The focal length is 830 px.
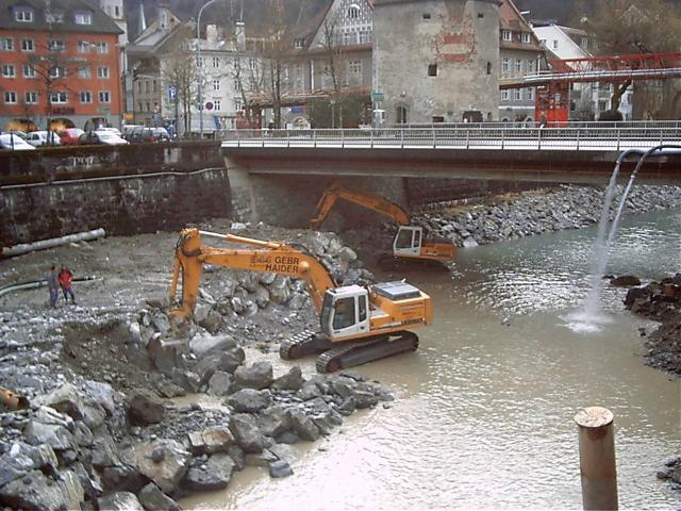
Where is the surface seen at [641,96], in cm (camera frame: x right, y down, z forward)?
(2584, -1367, 7162)

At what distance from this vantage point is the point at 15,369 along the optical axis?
1697cm

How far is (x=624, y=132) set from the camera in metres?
32.4

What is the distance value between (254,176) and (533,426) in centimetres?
2533

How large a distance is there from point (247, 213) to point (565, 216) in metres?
19.9

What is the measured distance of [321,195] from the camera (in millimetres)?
41688

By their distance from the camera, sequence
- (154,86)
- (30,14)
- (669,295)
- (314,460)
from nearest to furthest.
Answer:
(314,460), (669,295), (30,14), (154,86)

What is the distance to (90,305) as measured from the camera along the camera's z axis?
23.0 m

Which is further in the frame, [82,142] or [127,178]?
[82,142]

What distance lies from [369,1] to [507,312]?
47.1 m

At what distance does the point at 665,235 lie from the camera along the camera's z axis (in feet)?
145

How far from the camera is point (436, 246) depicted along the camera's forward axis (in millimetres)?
35281

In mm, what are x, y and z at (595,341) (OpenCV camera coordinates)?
(7521, 2528, 24594)

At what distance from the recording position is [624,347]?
78.3 feet

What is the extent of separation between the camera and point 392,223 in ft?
140

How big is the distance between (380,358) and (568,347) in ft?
18.7

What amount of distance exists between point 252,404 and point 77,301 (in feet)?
25.6

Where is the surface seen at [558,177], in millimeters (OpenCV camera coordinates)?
(7862, -2826, 30109)

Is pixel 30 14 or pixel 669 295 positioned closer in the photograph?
pixel 669 295

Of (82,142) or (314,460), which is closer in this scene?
(314,460)

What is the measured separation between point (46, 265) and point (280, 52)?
107ft

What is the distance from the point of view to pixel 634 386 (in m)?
20.6

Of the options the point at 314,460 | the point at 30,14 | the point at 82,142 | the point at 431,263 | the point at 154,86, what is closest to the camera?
the point at 314,460
